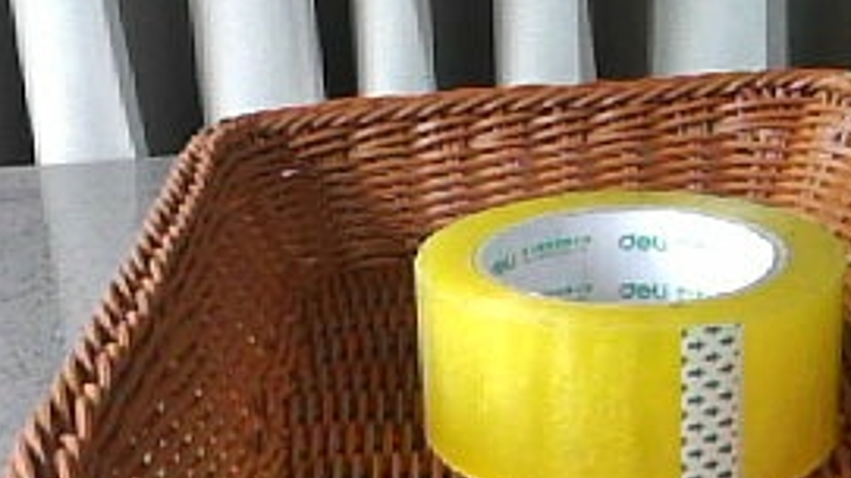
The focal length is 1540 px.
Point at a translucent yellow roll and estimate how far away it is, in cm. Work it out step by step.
Position in the image: (626, 344)
Edge pixels: (422, 352), (840, 352)
Apparent span = 840 - 422 = 418 px
Actual span ≈ 10.3 cm
Distance = focal length · actual span / apparent span = 1540 · 10.3 / 418 = 37.9 cm
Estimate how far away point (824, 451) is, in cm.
39.2
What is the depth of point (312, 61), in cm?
77.5
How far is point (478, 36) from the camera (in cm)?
78.6
